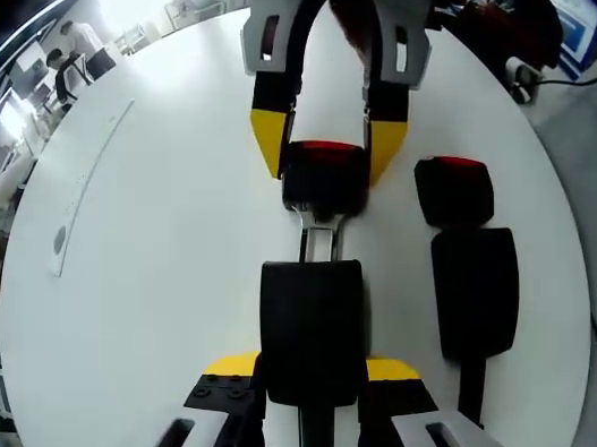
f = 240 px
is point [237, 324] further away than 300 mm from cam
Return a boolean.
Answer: false
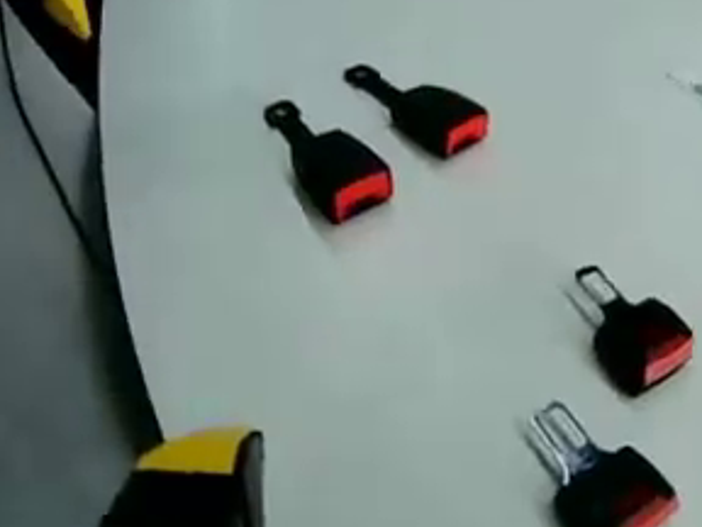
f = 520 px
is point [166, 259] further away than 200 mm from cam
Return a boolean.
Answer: true
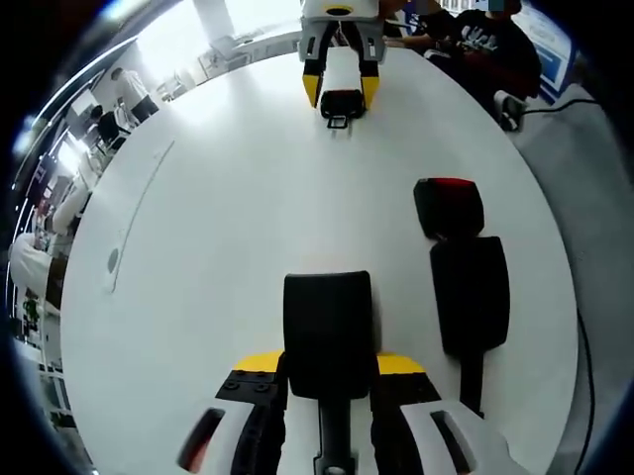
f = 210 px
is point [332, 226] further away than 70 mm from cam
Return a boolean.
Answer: true
